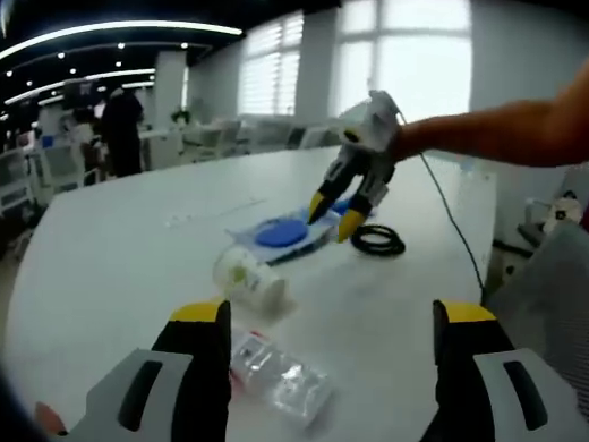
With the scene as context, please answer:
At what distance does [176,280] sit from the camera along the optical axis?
34.1 cm

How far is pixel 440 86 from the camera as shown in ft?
5.81

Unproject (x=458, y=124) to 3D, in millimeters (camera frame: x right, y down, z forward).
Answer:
(230, -136, 263)

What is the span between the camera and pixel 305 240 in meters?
0.45

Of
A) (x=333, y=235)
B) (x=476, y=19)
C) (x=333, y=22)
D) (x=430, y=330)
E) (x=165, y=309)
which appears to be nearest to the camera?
(x=430, y=330)

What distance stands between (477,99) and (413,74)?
72.9 cm

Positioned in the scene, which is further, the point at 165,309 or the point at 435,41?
the point at 435,41

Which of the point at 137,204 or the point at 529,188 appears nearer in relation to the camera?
the point at 137,204

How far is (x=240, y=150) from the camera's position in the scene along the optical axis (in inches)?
110.43

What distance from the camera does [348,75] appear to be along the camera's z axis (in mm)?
2478

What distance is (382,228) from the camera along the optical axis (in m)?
0.49

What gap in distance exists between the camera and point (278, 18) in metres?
2.96

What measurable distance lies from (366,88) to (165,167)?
2648 mm

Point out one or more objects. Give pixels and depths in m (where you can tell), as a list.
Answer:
- clear plastic bottle (281, 375)
- white desk (105, 253)
- blue packet (287, 237): 0.450 m
- coiled black cable (377, 239)

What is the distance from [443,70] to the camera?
1.68 metres

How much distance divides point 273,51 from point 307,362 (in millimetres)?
4179

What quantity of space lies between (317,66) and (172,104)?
374.7 cm

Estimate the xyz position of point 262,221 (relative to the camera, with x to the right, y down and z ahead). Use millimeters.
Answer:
(-70, 2, 515)
